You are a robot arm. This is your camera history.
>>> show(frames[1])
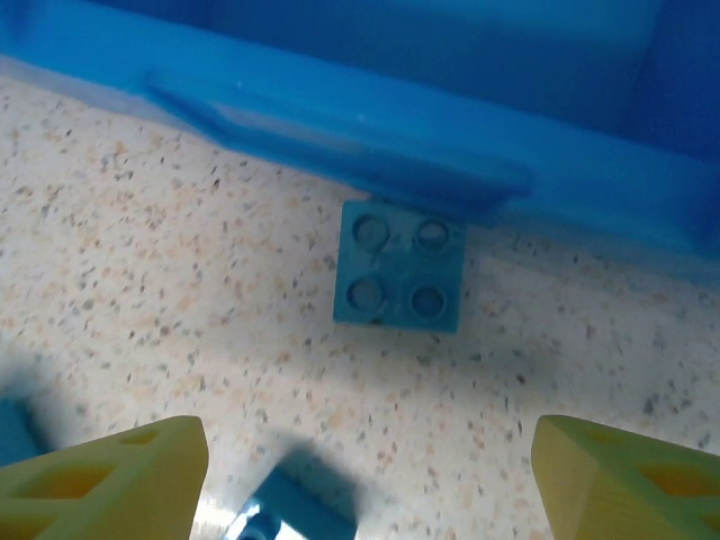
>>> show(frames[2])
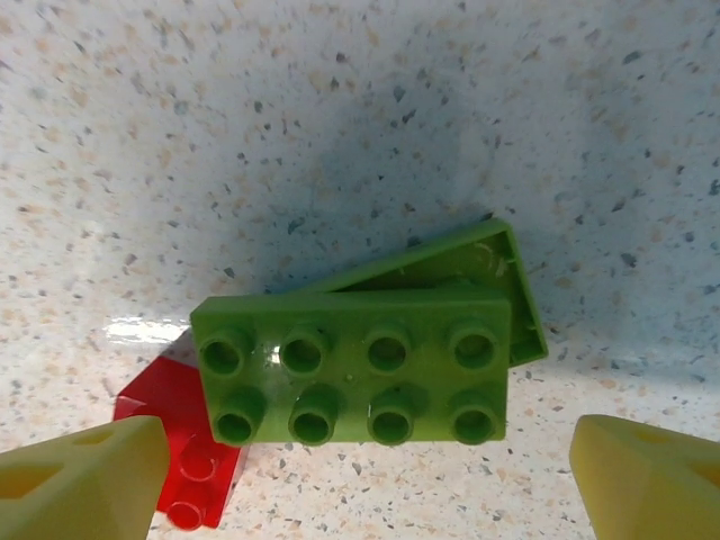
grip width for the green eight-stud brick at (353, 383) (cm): 3.3
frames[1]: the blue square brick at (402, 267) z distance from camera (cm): 11.1
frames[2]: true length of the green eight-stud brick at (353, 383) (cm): 6.2
